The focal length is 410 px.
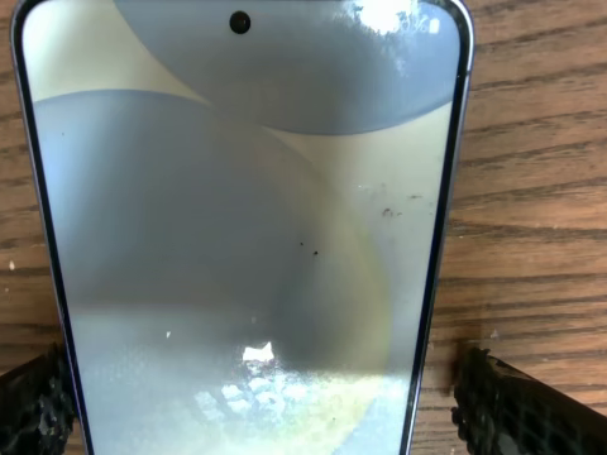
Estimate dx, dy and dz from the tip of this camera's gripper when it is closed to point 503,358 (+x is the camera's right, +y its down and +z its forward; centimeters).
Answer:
(5.6, -0.3, 0.6)

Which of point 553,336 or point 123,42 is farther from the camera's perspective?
point 553,336

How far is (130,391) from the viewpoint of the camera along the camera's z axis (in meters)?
0.09

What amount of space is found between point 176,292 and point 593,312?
94mm

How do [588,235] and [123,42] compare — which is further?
[588,235]

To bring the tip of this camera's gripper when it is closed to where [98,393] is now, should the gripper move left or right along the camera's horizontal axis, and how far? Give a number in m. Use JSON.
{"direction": "left", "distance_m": 0.038}

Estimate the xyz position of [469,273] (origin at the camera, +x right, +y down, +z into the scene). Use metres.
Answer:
(0.036, 0.010, 0.093)

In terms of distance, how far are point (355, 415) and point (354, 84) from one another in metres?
0.07

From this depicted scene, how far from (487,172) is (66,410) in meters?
0.10

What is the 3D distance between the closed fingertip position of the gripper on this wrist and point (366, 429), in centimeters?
2.6

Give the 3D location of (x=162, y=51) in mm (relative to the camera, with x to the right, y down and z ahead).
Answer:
(-24, -30, 68)

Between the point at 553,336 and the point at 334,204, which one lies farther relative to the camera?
the point at 553,336

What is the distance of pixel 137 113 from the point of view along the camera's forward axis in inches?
2.80

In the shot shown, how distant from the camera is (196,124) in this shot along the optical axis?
0.07 m

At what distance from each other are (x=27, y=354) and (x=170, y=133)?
0.210ft

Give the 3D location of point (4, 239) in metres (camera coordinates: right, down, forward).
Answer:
(-0.063, 0.003, 0.081)

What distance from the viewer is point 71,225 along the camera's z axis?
7.7 centimetres

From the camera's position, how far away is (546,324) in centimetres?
9.8

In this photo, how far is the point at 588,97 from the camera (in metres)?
0.08

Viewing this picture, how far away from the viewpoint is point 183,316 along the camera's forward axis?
8.4cm

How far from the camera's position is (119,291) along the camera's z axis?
8.1cm

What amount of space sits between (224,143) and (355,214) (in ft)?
0.09

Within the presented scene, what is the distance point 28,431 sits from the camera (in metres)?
0.08
